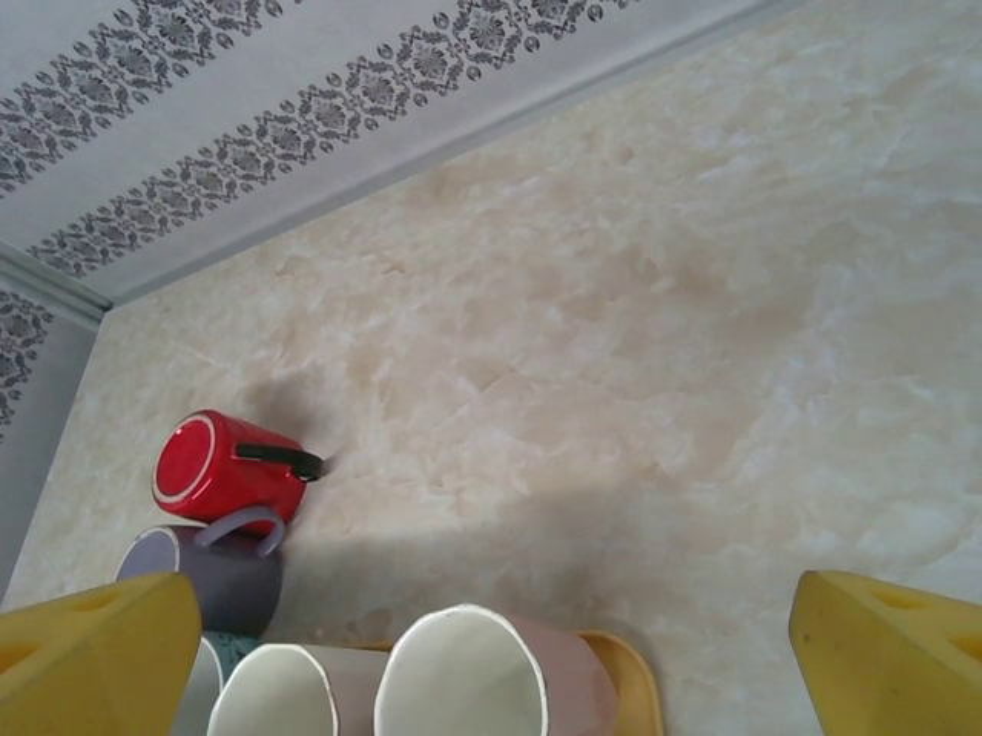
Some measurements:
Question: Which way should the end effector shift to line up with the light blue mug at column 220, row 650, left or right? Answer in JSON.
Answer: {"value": "left"}

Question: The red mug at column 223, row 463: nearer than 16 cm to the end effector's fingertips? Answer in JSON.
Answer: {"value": false}

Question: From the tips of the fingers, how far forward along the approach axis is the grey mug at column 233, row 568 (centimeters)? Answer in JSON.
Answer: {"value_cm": 26.2}

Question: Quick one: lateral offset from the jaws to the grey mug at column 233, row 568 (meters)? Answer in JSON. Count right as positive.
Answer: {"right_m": -0.186}

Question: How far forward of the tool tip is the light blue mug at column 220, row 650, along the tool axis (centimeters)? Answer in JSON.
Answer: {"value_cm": 16.4}

